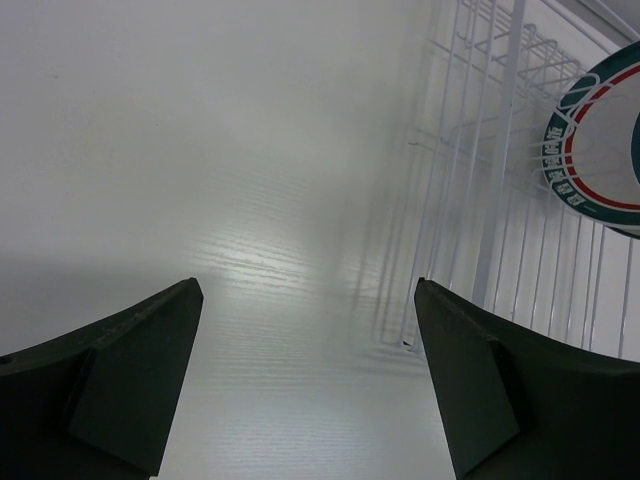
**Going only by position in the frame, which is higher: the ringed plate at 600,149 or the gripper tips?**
The ringed plate at 600,149 is higher in the frame.

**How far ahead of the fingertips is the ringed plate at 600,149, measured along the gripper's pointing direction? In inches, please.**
It's 9.8 in.

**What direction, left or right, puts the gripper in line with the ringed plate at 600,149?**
The answer is right.

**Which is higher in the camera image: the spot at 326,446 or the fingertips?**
The fingertips are higher in the camera image.

